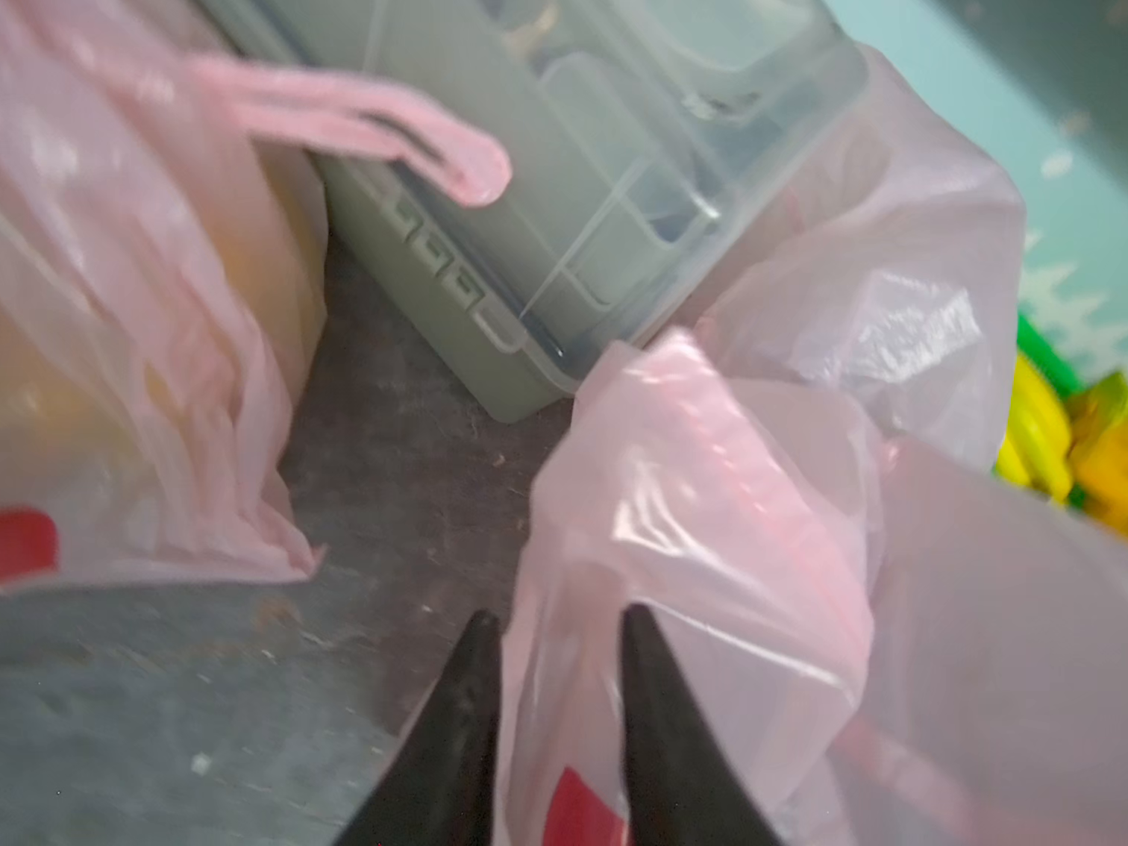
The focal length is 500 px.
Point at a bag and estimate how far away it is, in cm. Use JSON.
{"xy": [78, 288], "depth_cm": 12.9}
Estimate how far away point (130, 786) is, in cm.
20.5
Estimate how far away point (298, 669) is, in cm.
24.2
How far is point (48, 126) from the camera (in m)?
0.116
